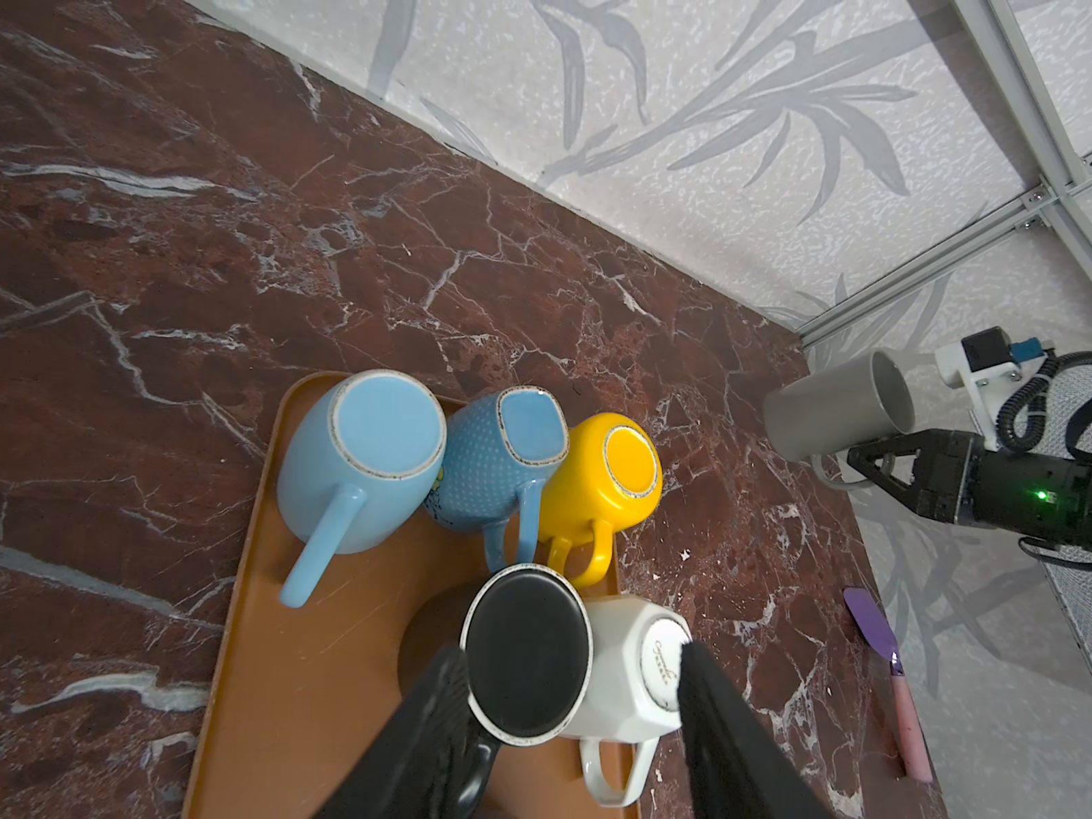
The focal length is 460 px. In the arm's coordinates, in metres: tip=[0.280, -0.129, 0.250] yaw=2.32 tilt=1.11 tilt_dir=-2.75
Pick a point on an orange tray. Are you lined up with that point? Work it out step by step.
Orange tray: at (305, 684)
Where the gripper would land if lowered straight down: (327, 693)
Gap right in the image ~ -0.012 m
Gap up in the image ~ 0.005 m
Image right, in the arm's axes = (cos(yaw), sin(yaw)) = (cos(2.32), sin(2.32)) = (-0.681, 0.732)
Image up, in the arm's axes = (-sin(yaw), cos(yaw)) = (-0.732, -0.681)
Move = gap right * image right + gap up * image up = -0.012 * (-0.681, 0.732) + 0.005 * (-0.732, -0.681) = (0.005, -0.012) m
Goal = tip + move = (0.280, -0.129) + (0.005, -0.012) = (0.285, -0.141) m
Length of the move = sqrt(0.005**2 + (-0.012)**2) = 0.013 m
Lined up (within 0.02 m)? 0.013 < 0.02, so yes
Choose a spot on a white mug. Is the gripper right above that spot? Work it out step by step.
White mug: at (628, 709)
Where the gripper would land if lowered straight down: (327, 693)
Gap right in the image ~ 0.134 m
Gap up in the image ~ -0.009 m
Image right, in the arm's axes = (cos(yaw), sin(yaw)) = (cos(2.32), sin(2.32)) = (-0.681, 0.732)
Image up, in the arm's axes = (-sin(yaw), cos(yaw)) = (-0.732, -0.681)
Move = gap right * image right + gap up * image up = 0.134 * (-0.681, 0.732) + (-0.009) * (-0.732, -0.681) = (-0.085, 0.104) m
Goal = tip + move = (0.280, -0.129) + (-0.085, 0.104) = (0.195, -0.025) m
Length of the move = sqrt((-0.085)**2 + 0.104**2) = 0.134 m
Lined up (within 0.02 m)? 0.134 >= 0.02, so no
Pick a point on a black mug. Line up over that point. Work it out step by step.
Black mug: at (519, 621)
Where the gripper would land if lowered straight down: (327, 693)
Gap right in the image ~ 0.069 m
Gap up in the image ~ 0.030 m
Image right, in the arm's axes = (cos(yaw), sin(yaw)) = (cos(2.32), sin(2.32)) = (-0.681, 0.732)
Image up, in the arm's axes = (-sin(yaw), cos(yaw)) = (-0.732, -0.681)
Move = gap right * image right + gap up * image up = 0.069 * (-0.681, 0.732) + 0.030 * (-0.732, -0.681) = (-0.069, 0.030) m
Goal = tip + move = (0.280, -0.129) + (-0.069, 0.030) = (0.211, -0.099) m
Length of the move = sqrt((-0.069)**2 + 0.030**2) = 0.075 m
Already lined up (within 0.02 m)? 0.075 >= 0.02, so no
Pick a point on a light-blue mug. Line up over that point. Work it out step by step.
Light-blue mug: at (364, 453)
Where the gripper would land if lowered straight down: (327, 693)
Gap right in the image ~ -0.025 m (measured parallel to the ground, though from here the point appears right of the landing spot)
Gap up in the image ~ 0.092 m
Image right, in the arm's axes = (cos(yaw), sin(yaw)) = (cos(2.32), sin(2.32)) = (-0.681, 0.732)
Image up, in the arm's axes = (-sin(yaw), cos(yaw)) = (-0.732, -0.681)
Move = gap right * image right + gap up * image up = -0.025 * (-0.681, 0.732) + 0.092 * (-0.732, -0.681) = (-0.050, -0.081) m
Goal = tip + move = (0.280, -0.129) + (-0.050, -0.081) = (0.230, -0.210) m
Length of the move = sqrt((-0.050)**2 + (-0.081)**2) = 0.095 m
Already lined up (within 0.02 m)? 0.095 >= 0.02, so no
